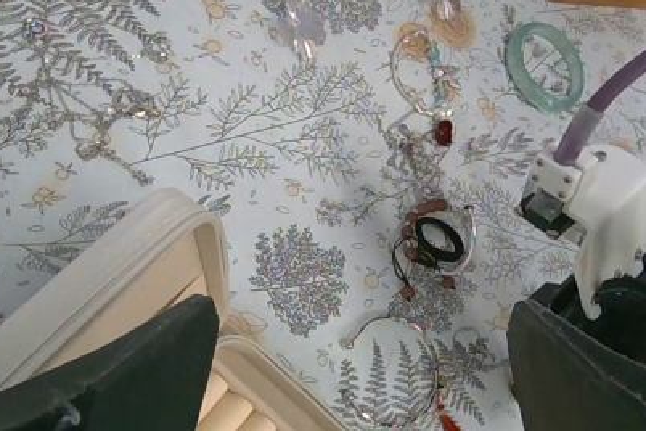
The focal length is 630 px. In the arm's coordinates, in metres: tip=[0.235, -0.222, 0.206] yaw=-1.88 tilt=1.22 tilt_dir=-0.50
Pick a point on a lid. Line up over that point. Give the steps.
Lid: pixel (167, 222)
Going straight down, the gripper lands at: (178, 372)
Gap right in the picture ≈ -0.032 m
Gap up in the picture ≈ 0.041 m
Picture right, in the arm's axes = (cos(yaw), sin(yaw)) = (cos(-1.88), sin(-1.88)) = (-0.304, -0.953)
Picture up, in the arm's axes = (-sin(yaw), cos(yaw)) = (0.953, -0.304)
Move = gap right * picture right + gap up * picture up = -0.032 * (-0.304, -0.953) + 0.041 * (0.953, -0.304) = (0.049, 0.018) m
New position = tip + move = (0.235, -0.222) + (0.049, 0.018) = (0.284, -0.204) m
Length of the move = sqrt(0.049^2 + 0.018^2) = 0.052 m
Already lined up (within 0.02 m)? 0.052 >= 0.02, so no
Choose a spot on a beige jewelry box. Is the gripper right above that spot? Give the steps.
Beige jewelry box: pixel (164, 254)
Going straight down, the gripper lands at: (178, 372)
Gap right in the picture ≈ -0.032 m
Gap up in the picture ≈ 0.030 m
Picture right, in the arm's axes = (cos(yaw), sin(yaw)) = (cos(-1.88), sin(-1.88)) = (-0.304, -0.953)
Picture up, in the arm's axes = (-sin(yaw), cos(yaw)) = (0.953, -0.304)
Move = gap right * picture right + gap up * picture up = -0.032 * (-0.304, -0.953) + 0.030 * (0.953, -0.304) = (0.038, 0.021) m
New position = tip + move = (0.235, -0.222) + (0.038, 0.021) = (0.273, -0.201) m
Length of the move = sqrt(0.038^2 + 0.021^2) = 0.043 m
Lined up (within 0.02 m)? 0.043 >= 0.02, so no
